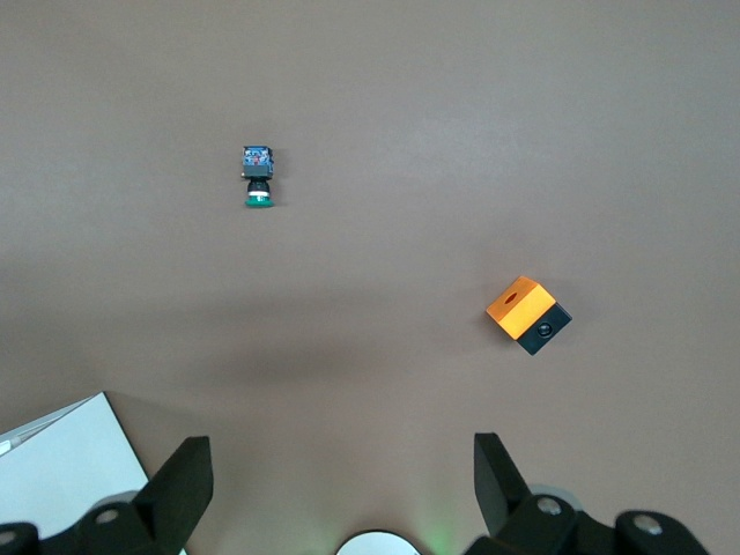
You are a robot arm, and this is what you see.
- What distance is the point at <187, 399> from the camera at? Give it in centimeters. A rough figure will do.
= 68
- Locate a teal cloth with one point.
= not in the image
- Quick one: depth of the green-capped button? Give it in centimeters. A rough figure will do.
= 60
